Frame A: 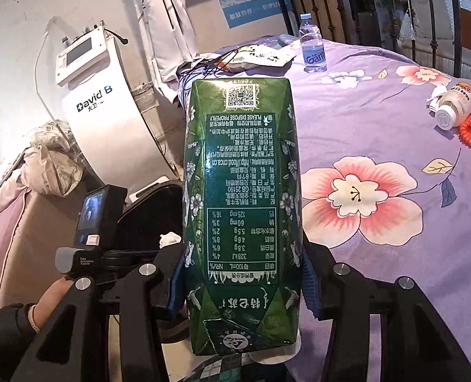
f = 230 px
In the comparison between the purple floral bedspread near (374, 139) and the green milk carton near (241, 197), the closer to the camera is the green milk carton.
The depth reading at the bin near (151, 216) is 47.9 cm.
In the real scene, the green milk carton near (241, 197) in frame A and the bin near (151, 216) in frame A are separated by 44.0 cm, point to point.
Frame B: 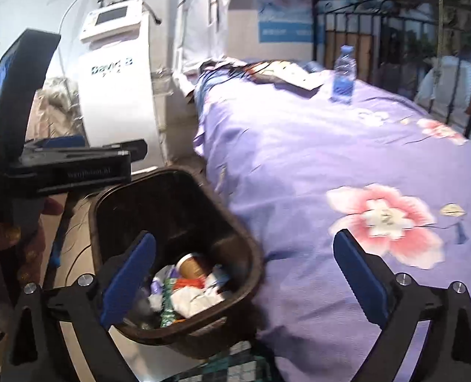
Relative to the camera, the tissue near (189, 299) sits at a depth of 36.1 cm.
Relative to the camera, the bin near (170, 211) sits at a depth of 47.6 cm.
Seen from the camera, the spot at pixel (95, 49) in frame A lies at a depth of 75.2 cm.
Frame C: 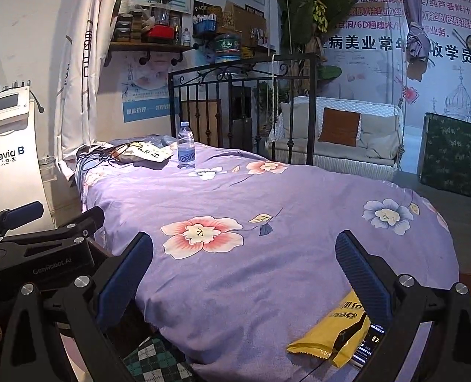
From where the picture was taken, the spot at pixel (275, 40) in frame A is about 97.6 cm away.
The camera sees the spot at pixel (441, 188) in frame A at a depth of 19.4 cm.
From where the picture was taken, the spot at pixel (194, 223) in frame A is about 8.6 cm away.
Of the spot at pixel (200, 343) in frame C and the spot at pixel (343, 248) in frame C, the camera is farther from the spot at pixel (200, 343) in frame C.
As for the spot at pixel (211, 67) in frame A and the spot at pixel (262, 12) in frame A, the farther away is the spot at pixel (262, 12) in frame A.
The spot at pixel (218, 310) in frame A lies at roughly 8.0 cm from the camera.
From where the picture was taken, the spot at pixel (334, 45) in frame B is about 117.5 cm away.
